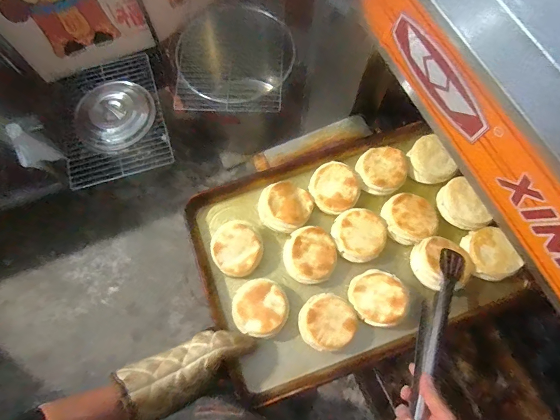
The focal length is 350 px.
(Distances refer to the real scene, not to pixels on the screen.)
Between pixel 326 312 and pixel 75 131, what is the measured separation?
4.276 feet

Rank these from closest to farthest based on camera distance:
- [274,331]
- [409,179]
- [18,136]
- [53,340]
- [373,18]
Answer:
[373,18] < [274,331] < [409,179] < [18,136] < [53,340]

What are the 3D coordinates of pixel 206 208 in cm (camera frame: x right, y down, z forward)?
(-15.2, -0.3, 71.9)

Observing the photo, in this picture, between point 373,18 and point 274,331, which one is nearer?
point 373,18

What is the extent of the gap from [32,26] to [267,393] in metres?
1.474

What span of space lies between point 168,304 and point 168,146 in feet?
2.275

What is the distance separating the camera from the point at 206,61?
1.480 m

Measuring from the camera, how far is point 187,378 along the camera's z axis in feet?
1.741

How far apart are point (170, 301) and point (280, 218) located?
3.540ft

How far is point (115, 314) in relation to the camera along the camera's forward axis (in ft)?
5.039

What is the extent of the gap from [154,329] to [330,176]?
1193 mm

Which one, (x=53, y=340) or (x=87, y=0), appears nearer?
(x=87, y=0)

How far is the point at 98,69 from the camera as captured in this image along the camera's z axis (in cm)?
149.8

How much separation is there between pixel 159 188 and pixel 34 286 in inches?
27.37

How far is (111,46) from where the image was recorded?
4.741 feet

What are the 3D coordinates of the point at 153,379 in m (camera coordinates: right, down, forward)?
(-0.185, 0.248, 0.508)

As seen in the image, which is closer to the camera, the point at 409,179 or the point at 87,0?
the point at 409,179

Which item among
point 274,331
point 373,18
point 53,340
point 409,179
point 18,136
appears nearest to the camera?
point 373,18

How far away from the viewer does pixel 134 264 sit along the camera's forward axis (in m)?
1.606

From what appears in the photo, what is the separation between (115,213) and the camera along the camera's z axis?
5.651 feet

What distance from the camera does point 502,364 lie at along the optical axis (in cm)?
64.9

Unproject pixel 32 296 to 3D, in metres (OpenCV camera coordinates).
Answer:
(-1.086, 0.377, 1.508)

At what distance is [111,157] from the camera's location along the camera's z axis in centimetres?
136.0
